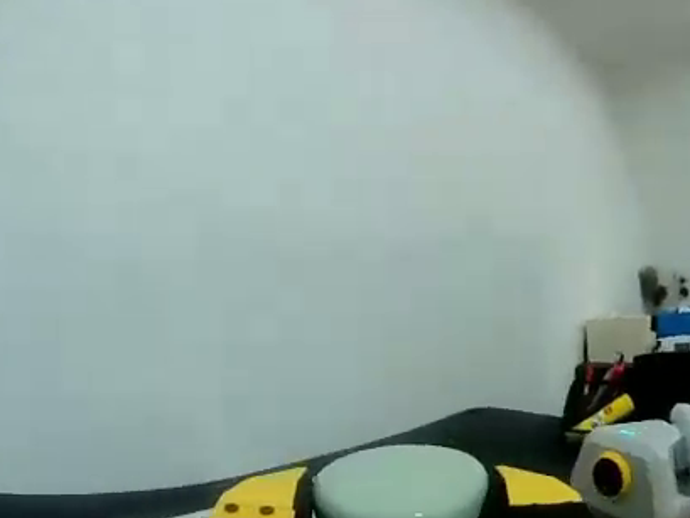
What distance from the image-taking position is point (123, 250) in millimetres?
424

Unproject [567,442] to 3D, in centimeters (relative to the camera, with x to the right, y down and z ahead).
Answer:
(30.9, 25.1, 38.1)

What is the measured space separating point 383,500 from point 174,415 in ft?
1.43

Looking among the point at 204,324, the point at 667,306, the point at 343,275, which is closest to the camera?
the point at 204,324

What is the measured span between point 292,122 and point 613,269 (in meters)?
1.36

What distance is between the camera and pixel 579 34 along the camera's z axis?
56.09 inches

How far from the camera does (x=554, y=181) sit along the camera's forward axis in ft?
3.28

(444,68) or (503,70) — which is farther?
(503,70)

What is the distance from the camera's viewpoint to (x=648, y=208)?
1505 millimetres

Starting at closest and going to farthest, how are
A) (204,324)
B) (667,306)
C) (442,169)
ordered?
(204,324) → (442,169) → (667,306)

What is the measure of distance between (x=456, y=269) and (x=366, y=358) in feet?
0.90

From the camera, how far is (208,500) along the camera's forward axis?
0.36 m

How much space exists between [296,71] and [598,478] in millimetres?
701

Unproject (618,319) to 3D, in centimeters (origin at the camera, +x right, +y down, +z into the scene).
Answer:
(89.8, 17.1, 92.3)

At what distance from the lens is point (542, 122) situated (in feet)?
3.39

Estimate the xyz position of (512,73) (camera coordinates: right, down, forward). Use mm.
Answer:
(523, -646, 994)

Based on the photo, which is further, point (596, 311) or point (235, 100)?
point (596, 311)

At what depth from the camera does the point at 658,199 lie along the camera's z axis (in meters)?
1.45

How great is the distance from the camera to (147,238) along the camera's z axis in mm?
443

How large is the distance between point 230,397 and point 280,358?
0.10m

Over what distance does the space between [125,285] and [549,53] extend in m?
1.73

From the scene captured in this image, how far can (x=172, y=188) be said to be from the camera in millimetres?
471

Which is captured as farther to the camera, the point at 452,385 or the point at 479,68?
the point at 479,68
